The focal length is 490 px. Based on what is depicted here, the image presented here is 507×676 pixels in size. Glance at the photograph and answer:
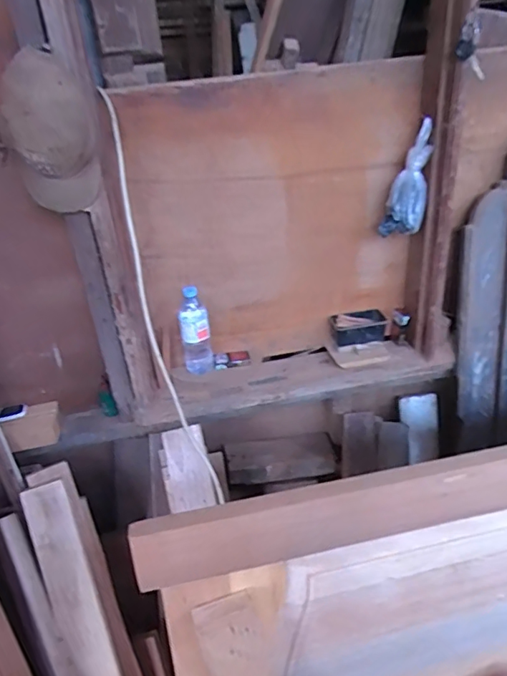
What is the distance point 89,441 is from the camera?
1.242 m

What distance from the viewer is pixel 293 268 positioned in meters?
1.239

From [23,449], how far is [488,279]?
3.936ft

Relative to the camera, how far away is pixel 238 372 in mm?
1274

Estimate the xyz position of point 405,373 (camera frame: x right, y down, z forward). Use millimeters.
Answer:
(402, 94, 1298)

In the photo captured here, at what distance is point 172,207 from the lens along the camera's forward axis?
1.081 m

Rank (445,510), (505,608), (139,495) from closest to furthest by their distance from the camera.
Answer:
(445,510), (505,608), (139,495)

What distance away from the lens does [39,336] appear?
3.724 feet

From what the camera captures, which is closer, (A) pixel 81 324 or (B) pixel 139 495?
(A) pixel 81 324

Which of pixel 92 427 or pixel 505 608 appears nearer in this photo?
pixel 505 608

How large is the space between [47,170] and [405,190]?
0.729 meters

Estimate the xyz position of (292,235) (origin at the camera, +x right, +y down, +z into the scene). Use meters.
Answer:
(0.095, -0.248, 1.196)

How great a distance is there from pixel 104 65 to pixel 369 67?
53.4 cm

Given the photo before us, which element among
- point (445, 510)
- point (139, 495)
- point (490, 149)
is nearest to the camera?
point (445, 510)

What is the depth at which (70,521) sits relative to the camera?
3.521 ft

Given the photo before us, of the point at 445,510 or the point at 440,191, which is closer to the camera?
the point at 445,510

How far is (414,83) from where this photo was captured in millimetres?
1031

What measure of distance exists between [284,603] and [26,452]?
0.729 m

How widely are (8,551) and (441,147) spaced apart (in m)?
1.263

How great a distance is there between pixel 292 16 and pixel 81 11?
0.391 m

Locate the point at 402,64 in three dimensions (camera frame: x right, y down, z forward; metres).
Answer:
(0.306, -0.560, 1.008)

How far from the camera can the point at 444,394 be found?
1.412 metres

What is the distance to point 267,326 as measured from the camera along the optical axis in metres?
1.303
